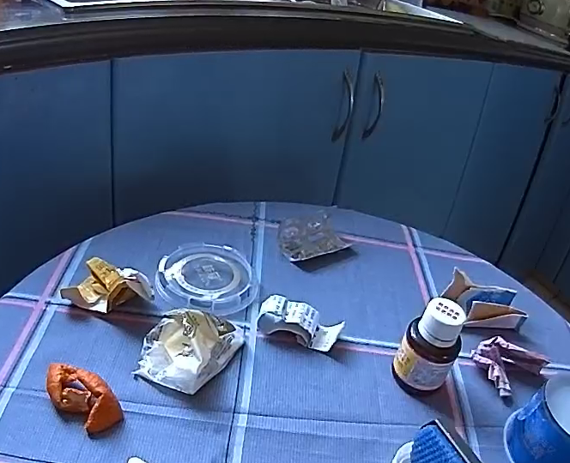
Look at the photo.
viewer distance to point (x=533, y=428) ... 33 cm
point (x=163, y=111) → point (x=533, y=428) length ... 50 cm
farther one between point (x=123, y=459) and point (x=191, y=100) ... point (x=191, y=100)
point (x=163, y=111) range from camera ... 60 cm
point (x=123, y=459) distance from point (x=523, y=75) ... 108 cm
straight-line distance point (x=320, y=456) to point (x=191, y=100) ... 44 cm
